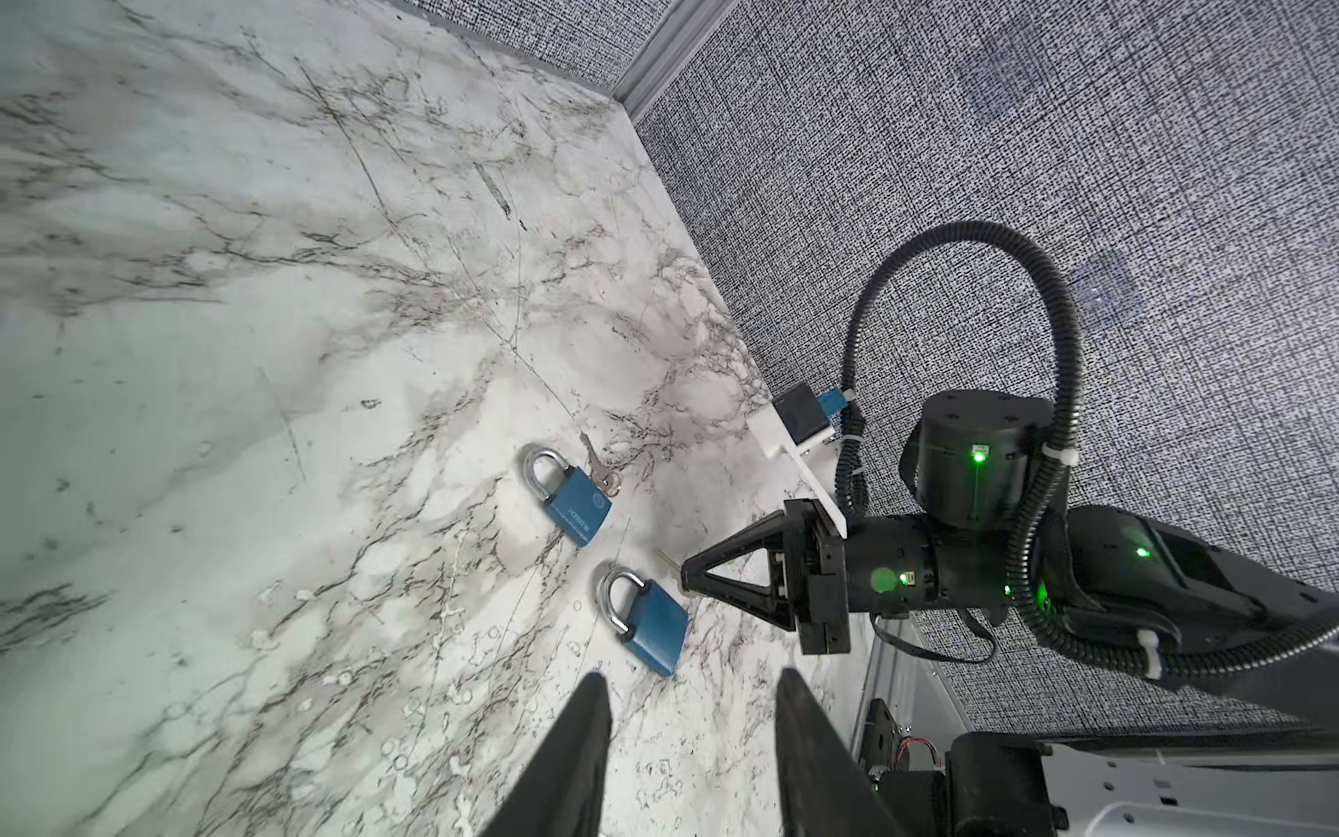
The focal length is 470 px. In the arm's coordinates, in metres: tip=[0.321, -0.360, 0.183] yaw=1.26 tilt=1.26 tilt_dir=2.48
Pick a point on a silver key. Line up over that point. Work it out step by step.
Silver key: pixel (607, 478)
Where the gripper would land: (370, 755)
Error right in the picture ≈ 0.098 m
Error up in the picture ≈ 0.162 m
Picture right, in the arm's axes = (cos(yaw), sin(yaw)) = (cos(1.26), sin(1.26)) = (0.306, 0.952)
Picture up, in the arm's axes = (-sin(yaw), cos(yaw)) = (-0.952, 0.306)
Move = error right × picture right + error up × picture up = 0.098 × (0.306, 0.952) + 0.162 × (-0.952, 0.306) = (-0.124, 0.143) m
Goal = tip + move = (0.321, -0.360) + (-0.124, 0.143) = (0.197, -0.217) m
Distance to move = √((-0.124)² + 0.143²) = 0.189 m
Already lined up (within 0.02 m)? 0.189 ≥ 0.02, so no
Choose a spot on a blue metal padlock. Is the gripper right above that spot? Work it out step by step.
Blue metal padlock: pixel (653, 632)
Where the gripper would land: (370, 755)
Error right in the picture ≈ 0.138 m
Error up in the picture ≈ 0.067 m
Picture right, in the arm's axes = (cos(yaw), sin(yaw)) = (cos(1.26), sin(1.26)) = (0.306, 0.952)
Picture up, in the arm's axes = (-sin(yaw), cos(yaw)) = (-0.952, 0.306)
Move = error right × picture right + error up × picture up = 0.138 × (0.306, 0.952) + 0.067 × (-0.952, 0.306) = (-0.022, 0.152) m
Goal = tip + move = (0.321, -0.360) + (-0.022, 0.152) = (0.299, -0.208) m
Distance to move = √((-0.022)² + 0.152²) = 0.154 m
Lined up (within 0.02 m)? 0.154 ≥ 0.02, so no
